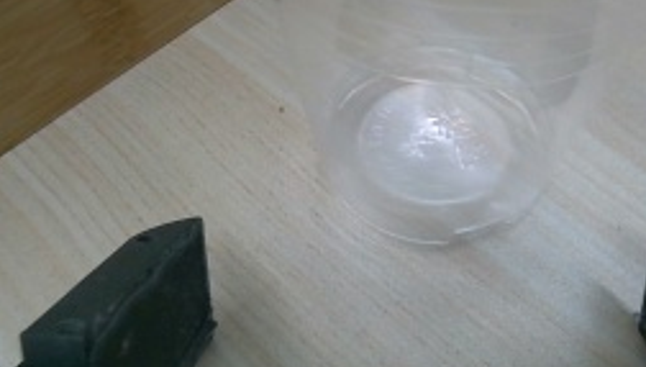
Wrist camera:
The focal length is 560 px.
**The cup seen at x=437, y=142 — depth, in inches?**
Around 4.8 in

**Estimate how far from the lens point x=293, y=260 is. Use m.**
Around 0.111 m

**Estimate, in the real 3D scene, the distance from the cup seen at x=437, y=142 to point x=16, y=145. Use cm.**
Around 9.3 cm

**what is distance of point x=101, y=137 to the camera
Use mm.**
Around 130 mm

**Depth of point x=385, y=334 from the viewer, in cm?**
Around 10.1 cm

